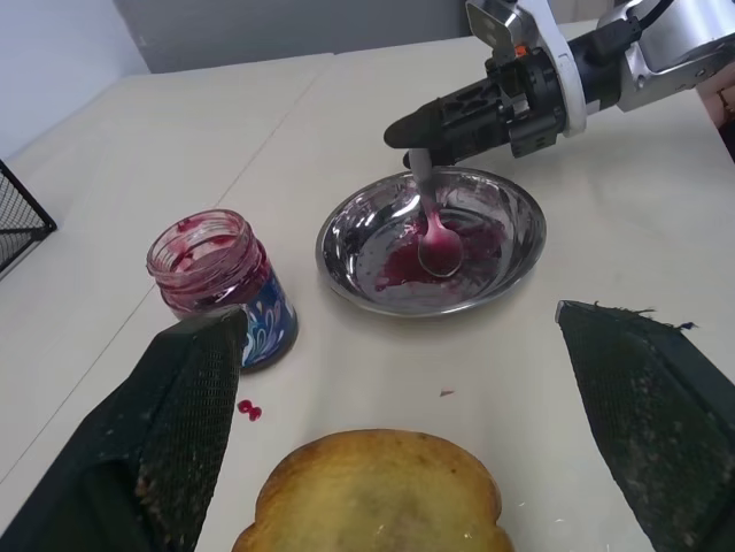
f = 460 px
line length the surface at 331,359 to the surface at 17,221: 39.3 centimeters
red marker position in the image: can't see any red marker
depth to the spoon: 30.2 centimeters
